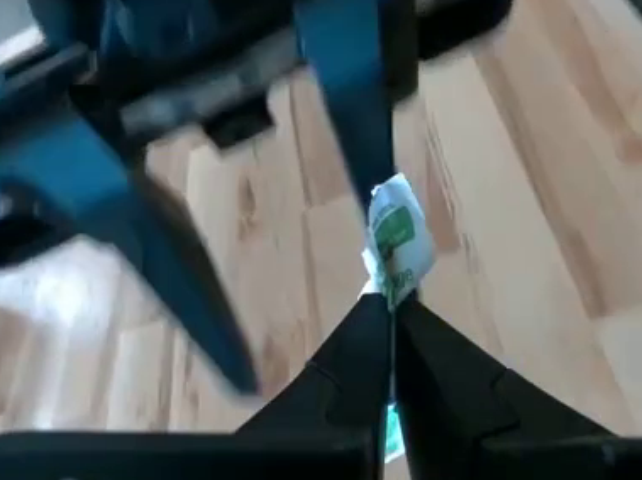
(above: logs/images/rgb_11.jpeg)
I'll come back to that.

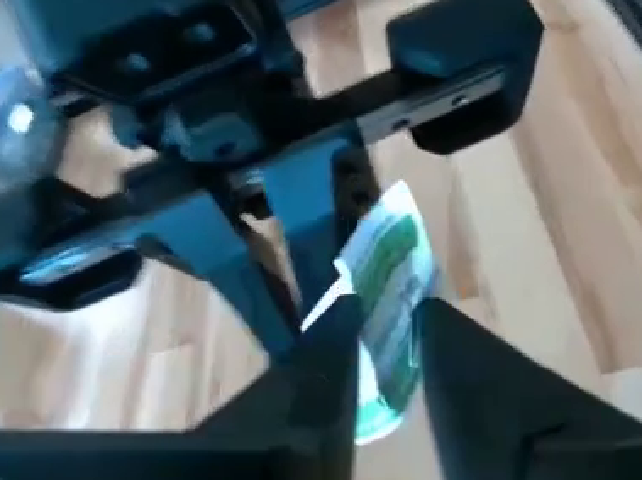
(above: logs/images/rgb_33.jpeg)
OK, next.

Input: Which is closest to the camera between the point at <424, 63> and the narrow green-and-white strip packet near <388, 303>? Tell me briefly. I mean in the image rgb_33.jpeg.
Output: The nearer one is the narrow green-and-white strip packet near <388, 303>.
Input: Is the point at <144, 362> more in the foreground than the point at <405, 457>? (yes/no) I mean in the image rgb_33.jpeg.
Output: no
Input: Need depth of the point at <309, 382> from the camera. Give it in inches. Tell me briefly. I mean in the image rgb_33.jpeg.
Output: About 2.7 inches from the camera.
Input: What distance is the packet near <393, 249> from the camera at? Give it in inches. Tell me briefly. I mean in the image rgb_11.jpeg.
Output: Estimated at 3.9 inches.
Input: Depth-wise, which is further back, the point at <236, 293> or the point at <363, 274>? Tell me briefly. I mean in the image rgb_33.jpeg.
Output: It would be the point at <236, 293>.
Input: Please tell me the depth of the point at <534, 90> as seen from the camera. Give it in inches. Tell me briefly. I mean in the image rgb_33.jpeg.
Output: Its depth is about 14.1 inches.
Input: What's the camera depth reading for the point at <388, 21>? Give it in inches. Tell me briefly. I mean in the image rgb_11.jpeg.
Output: 5.3 inches.
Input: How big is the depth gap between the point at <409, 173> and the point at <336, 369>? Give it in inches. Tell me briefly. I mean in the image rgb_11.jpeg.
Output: Looks like 9.6 inches.
